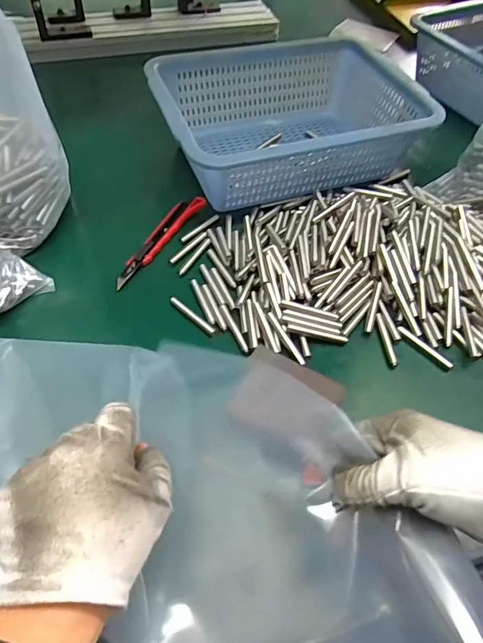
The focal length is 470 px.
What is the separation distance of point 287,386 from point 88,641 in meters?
0.167

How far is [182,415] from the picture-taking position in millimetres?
311

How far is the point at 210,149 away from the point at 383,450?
491 millimetres

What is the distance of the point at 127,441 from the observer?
0.842 feet

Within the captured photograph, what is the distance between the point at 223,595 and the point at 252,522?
4.5 centimetres

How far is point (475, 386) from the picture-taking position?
1.402 feet

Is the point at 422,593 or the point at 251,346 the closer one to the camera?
the point at 422,593

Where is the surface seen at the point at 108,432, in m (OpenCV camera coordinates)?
(-0.071, 0.060, 0.252)

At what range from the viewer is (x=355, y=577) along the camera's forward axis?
266 millimetres

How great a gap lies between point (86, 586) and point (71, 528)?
0.026 m

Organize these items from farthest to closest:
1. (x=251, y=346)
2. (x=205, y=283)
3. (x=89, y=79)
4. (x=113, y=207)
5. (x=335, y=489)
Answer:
(x=113, y=207) → (x=89, y=79) → (x=205, y=283) → (x=251, y=346) → (x=335, y=489)

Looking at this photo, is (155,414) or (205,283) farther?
(205,283)

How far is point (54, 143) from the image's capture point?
18.40 inches

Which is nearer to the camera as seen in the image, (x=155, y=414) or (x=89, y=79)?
(x=155, y=414)

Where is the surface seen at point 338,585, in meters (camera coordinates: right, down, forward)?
(0.056, 0.152, 0.269)

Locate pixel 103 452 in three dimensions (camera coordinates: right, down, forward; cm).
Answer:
(-7.1, 6.7, 24.2)

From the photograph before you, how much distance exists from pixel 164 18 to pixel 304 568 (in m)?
0.916

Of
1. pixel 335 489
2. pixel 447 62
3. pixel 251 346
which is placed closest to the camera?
pixel 335 489

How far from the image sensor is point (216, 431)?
12.20 inches

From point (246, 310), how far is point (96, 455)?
0.236 metres

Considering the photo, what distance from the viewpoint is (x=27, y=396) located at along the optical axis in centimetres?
34.5

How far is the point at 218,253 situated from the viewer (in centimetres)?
49.8

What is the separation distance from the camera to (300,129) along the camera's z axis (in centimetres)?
66.9
